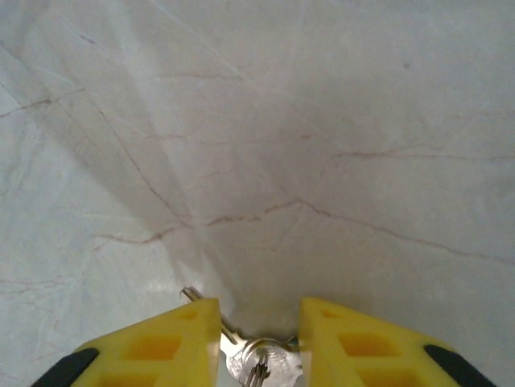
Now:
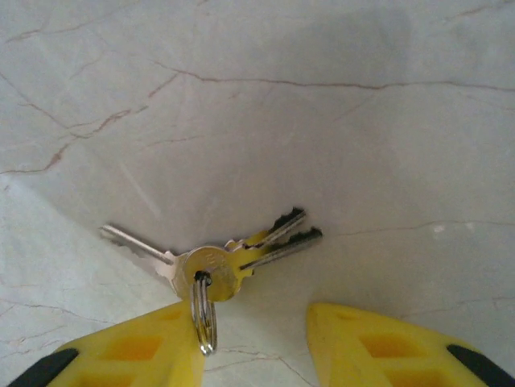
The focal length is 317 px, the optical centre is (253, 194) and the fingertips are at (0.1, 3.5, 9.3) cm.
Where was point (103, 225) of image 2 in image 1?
[185, 289]
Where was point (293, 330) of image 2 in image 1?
out of view
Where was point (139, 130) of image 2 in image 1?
[247, 235]
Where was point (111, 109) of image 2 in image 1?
[225, 212]
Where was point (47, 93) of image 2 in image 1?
[169, 184]
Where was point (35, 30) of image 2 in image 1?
[178, 135]
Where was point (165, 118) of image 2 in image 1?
[274, 231]
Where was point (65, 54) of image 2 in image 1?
[199, 160]
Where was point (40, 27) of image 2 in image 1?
[183, 135]
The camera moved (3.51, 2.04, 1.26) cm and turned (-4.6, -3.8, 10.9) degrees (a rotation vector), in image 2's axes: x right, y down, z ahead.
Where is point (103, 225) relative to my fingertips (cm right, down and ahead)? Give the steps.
Match in image 1: (185, 289)
Lens distortion: small
Corrected for the turn = (185, 289) rotated by (4.6, 3.8, -10.9) degrees = (224, 270)
Shift in x = 224 − 103 = 121 px
Pixels from centre = 224 − 253 = -29 px
Depth = (focal length × move right − pixels from centre × move ahead) ÷ shift = (317 × 3.51 − (-29) × 1.26) ÷ 121 = (1112.67 − (-36.54)) ÷ 121 = 1149.21 ÷ 121 = 9.5 cm
Right of the camera = (x − centre x) × depth ÷ focal length = (103 − 253) × 9.5 ÷ 317 = -4.5 cm
Down from the camera = (y − centre y) × depth ÷ focal length = (225 − 194) × 9.5 ÷ 317 = 0.9 cm
Offset = (right, down, depth) − fingertips = (-4.5, 0.9, 9.5) − (0.1, 3.5, 9.3) = (-4.6, -2.6, 0.2) cm
Between the fingers? no
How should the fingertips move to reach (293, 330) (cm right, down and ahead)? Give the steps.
Match in image 1: out of view, so can't triangulate
Depth ≈ 9.4 cm
Right of the camera = (x − centre x) × depth ÷ focal length = (293 − 253) × 9.4 ÷ 317 = 1.2 cm
Down from the camera = (y − centre y) × depth ÷ focal length = (330 − 194) × 9.4 ÷ 317 = 4.0 cm
Offset = (right, down, depth) − fingertips = (1.2, 4.0, 9.4) − (0.1, 3.5, 9.3) = (1.1, 0.5, 0.1) cm
Between the fingers? yes
